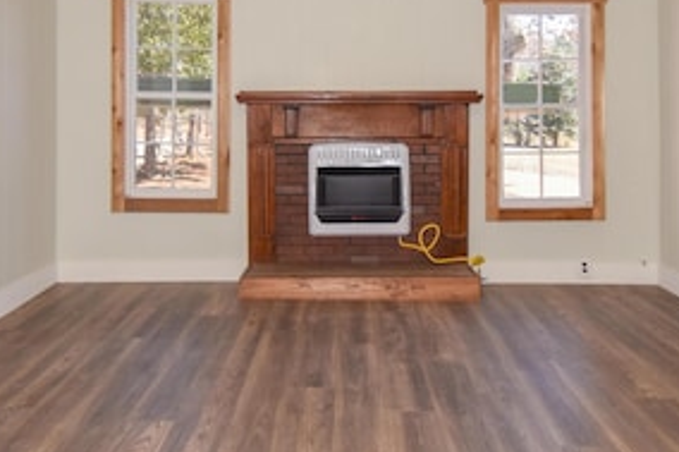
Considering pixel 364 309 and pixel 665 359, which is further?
pixel 364 309

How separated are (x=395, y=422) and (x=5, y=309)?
8.88 feet

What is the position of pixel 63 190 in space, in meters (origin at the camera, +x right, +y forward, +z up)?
(-2.00, 4.95, 0.29)

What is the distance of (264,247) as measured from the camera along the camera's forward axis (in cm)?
490

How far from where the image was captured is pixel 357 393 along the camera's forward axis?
118 inches

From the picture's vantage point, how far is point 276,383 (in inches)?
123

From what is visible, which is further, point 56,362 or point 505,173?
point 505,173

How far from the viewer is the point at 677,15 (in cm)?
443

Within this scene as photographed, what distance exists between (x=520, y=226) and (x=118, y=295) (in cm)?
286

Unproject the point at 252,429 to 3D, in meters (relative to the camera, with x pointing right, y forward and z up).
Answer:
(-0.32, 2.67, -0.74)

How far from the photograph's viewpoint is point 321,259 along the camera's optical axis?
496 centimetres

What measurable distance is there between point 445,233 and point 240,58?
1960 millimetres

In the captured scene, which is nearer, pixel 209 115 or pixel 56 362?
pixel 56 362

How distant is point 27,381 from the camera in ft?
10.4

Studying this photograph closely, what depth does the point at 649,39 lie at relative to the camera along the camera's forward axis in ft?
15.6

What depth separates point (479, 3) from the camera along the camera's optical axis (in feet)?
15.7

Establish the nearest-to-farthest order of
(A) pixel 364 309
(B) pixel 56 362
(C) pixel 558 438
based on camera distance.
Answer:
(C) pixel 558 438 < (B) pixel 56 362 < (A) pixel 364 309

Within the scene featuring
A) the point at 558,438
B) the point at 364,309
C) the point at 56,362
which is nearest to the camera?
the point at 558,438

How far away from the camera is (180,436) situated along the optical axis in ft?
8.60

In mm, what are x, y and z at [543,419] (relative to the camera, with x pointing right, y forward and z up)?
(799, 2747, -734)

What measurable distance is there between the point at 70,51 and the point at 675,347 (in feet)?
14.2

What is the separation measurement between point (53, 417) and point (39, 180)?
2.33m

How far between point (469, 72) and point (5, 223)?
129 inches
